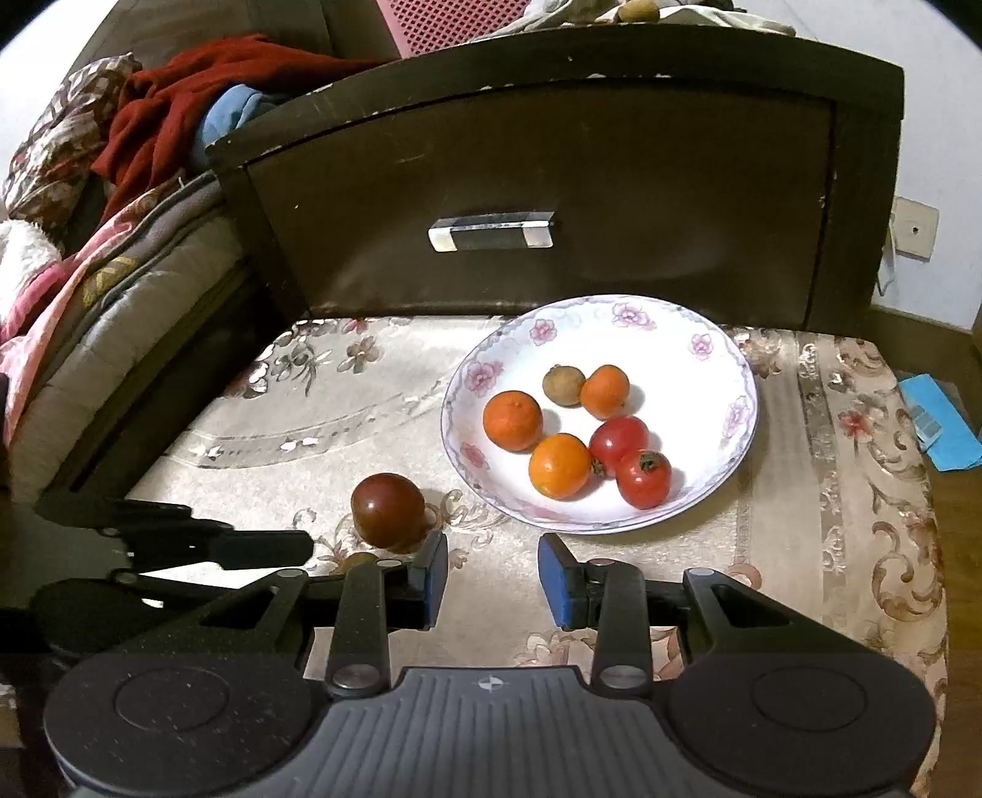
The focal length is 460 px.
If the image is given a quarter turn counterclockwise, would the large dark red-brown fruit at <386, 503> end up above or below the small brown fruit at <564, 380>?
below
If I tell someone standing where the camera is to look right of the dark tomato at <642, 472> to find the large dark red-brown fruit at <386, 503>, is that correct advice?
no
